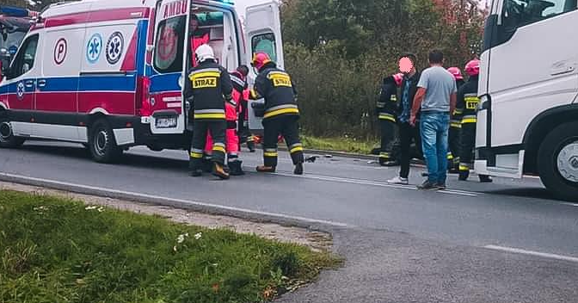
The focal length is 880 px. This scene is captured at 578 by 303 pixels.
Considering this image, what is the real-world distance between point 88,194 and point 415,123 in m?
5.26

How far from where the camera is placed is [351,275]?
242 inches

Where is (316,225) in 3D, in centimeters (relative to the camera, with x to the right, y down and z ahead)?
(26, 69, 826)

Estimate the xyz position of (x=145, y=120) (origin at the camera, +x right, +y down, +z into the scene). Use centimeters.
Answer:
(-218, -47, 1360)

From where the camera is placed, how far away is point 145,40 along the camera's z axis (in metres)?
13.6

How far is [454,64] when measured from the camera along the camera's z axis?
24102 millimetres

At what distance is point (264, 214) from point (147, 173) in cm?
464

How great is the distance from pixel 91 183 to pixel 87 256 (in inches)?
203

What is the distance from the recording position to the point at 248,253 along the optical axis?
635 centimetres

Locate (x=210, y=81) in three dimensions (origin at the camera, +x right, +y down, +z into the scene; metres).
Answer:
(-1.10, -0.99, 12.40)

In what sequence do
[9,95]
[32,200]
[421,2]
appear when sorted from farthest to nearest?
[421,2], [9,95], [32,200]

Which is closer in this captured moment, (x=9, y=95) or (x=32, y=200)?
(x=32, y=200)

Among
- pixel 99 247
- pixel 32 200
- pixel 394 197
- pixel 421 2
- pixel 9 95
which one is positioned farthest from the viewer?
pixel 421 2

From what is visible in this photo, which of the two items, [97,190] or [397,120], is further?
[397,120]

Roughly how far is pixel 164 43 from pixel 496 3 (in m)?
5.28

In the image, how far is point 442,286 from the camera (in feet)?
19.0

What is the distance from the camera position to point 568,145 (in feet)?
33.2

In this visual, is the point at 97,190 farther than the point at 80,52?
No

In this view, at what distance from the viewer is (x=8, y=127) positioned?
1672 centimetres

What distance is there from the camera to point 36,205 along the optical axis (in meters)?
8.14

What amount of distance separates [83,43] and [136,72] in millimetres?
1556

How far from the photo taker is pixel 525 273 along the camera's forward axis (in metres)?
6.12

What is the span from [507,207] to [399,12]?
103ft
